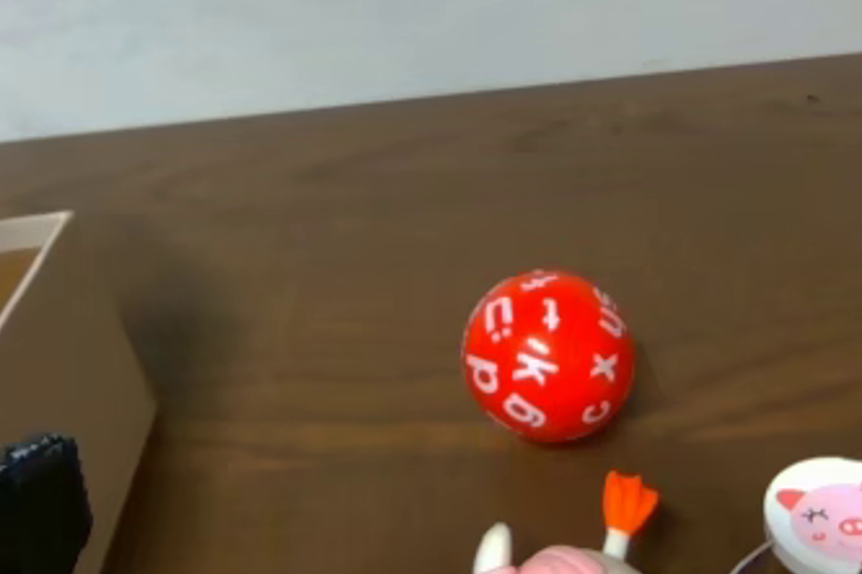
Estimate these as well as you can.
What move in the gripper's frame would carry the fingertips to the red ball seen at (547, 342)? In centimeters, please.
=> right 2.5 cm / down 9.0 cm / forward 16.7 cm
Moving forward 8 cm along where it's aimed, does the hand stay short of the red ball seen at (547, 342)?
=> yes
